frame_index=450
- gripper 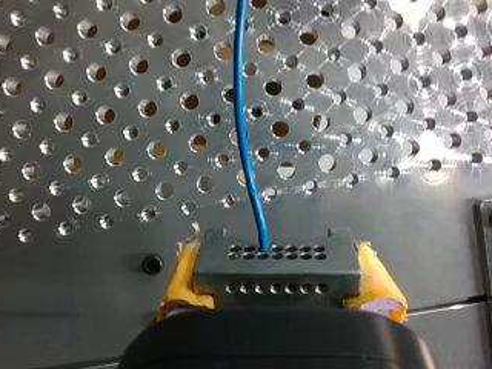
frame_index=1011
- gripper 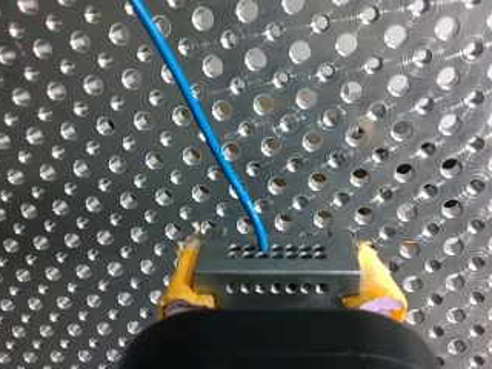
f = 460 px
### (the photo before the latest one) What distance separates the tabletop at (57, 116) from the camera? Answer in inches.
8.8 inches

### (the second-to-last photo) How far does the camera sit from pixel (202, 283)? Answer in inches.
4.5 inches

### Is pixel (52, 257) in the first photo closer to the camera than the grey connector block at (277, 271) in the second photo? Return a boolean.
False

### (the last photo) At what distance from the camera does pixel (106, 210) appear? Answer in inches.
9.9 inches

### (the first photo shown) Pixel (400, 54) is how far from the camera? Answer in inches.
8.5 inches

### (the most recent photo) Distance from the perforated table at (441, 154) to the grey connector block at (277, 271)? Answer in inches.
4.9 inches

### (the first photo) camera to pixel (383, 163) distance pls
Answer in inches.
8.7 inches

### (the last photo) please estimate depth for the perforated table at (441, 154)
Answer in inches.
8.1 inches

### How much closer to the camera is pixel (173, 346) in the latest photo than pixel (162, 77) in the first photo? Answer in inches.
5.7 inches

